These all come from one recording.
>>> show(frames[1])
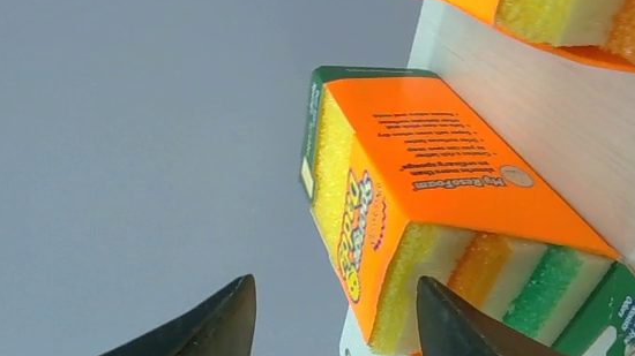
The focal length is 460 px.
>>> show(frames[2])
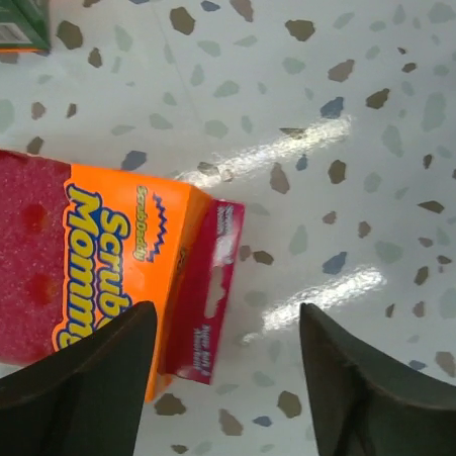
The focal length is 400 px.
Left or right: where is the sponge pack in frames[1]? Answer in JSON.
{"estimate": "right"}
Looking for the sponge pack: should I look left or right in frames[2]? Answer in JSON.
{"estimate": "left"}
